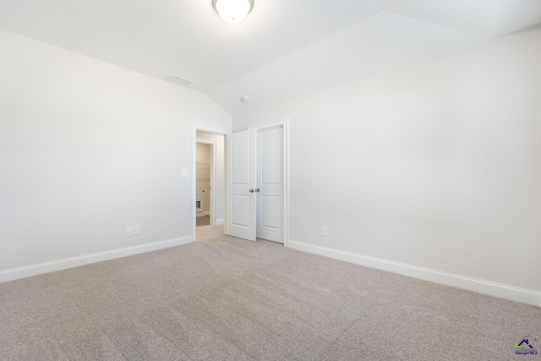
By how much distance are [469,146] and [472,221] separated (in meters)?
0.73

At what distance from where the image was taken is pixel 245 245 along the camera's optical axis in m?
3.75

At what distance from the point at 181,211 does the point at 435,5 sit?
3.98 metres

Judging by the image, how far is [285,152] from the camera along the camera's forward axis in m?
3.67

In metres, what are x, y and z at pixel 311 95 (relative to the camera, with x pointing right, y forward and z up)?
(0.61, 3.40, 1.27)

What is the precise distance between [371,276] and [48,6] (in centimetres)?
414

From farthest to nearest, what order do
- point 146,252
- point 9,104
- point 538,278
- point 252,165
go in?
point 252,165 → point 146,252 → point 9,104 → point 538,278

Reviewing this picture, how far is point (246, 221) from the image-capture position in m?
4.14

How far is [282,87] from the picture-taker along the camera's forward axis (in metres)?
3.47

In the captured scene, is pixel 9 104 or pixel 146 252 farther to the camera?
pixel 146 252

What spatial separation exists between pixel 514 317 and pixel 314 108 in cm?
293

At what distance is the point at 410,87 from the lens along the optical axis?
2.56 meters

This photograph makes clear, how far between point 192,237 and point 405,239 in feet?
10.4

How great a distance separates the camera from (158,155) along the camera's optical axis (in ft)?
11.7

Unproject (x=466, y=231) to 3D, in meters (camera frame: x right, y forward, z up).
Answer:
(1.92, 2.24, -0.50)

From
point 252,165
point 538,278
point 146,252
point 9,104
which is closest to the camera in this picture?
point 538,278

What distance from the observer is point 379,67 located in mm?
2711

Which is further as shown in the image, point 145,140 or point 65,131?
point 145,140

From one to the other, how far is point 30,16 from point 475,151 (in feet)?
14.7

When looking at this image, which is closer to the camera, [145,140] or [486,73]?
[486,73]

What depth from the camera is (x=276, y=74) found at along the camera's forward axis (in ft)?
10.7

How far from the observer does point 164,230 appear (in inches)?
143

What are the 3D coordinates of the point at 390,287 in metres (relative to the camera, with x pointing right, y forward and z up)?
(1.21, 2.29, -1.07)
